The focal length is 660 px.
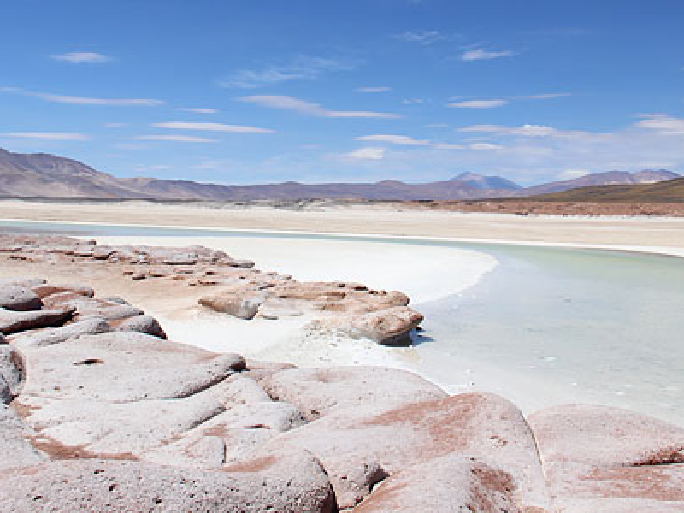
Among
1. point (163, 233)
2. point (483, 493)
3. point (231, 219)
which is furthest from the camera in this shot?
point (231, 219)

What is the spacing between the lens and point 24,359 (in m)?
6.36

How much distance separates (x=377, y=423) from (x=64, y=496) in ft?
8.30

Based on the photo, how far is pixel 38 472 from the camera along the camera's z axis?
2950 mm

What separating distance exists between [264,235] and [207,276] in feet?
75.7

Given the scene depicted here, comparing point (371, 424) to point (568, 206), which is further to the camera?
point (568, 206)

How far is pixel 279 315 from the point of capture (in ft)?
37.7

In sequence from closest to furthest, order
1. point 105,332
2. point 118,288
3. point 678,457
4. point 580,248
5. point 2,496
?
1. point 2,496
2. point 678,457
3. point 105,332
4. point 118,288
5. point 580,248

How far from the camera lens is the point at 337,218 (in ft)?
179

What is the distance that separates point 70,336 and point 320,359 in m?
3.30

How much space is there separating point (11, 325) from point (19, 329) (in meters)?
0.13

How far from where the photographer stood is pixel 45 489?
2.84 meters

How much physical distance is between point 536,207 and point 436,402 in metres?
67.0

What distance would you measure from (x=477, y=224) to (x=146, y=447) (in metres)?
44.5

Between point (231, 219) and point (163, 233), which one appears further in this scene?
point (231, 219)

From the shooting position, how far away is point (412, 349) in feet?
32.5

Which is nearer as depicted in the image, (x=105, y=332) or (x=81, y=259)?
(x=105, y=332)

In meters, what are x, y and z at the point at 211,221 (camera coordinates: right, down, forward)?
(-10.01, -2.68, 50.60)

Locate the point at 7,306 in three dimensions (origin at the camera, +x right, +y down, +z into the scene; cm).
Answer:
(-431, 65, 848)

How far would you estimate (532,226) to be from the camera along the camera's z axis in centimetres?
4546

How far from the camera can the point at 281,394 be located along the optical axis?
611cm

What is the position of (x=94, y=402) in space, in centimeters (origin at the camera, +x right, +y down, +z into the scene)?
(-205, 121, 547)

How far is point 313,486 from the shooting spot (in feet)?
11.2
